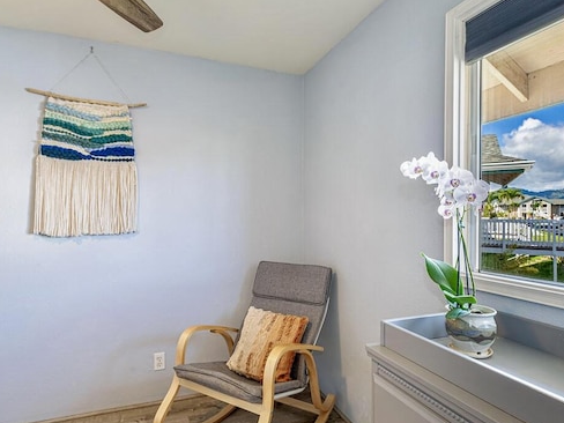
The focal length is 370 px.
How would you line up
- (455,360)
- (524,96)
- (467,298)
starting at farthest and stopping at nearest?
(524,96), (467,298), (455,360)

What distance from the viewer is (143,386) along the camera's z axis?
2.46m

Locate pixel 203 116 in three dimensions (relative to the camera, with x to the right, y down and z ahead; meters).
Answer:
(-0.54, -0.67, 2.66)

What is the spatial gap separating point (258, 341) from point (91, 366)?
43.4 inches

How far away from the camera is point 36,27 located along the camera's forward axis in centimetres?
227

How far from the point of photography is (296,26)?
2185 millimetres

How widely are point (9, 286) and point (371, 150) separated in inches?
87.3

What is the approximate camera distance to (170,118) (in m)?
2.59

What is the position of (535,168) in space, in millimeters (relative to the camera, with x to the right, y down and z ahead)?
(860, -147, 1240)

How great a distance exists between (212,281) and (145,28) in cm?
161

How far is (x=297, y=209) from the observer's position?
2874 mm

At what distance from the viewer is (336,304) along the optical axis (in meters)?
2.39

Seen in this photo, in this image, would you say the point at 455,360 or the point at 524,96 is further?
the point at 524,96

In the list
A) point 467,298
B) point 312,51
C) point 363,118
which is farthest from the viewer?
point 312,51

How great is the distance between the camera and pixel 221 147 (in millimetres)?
2697

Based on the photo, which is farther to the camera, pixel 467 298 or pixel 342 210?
pixel 342 210

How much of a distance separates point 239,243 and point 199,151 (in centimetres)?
70

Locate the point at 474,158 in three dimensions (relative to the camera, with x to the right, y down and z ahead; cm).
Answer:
(76, -21, 145)

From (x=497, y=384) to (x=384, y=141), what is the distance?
1.35 m

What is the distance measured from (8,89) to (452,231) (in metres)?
2.53

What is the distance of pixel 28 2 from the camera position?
2.02 metres

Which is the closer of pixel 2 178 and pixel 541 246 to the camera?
pixel 541 246

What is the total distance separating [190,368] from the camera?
199cm
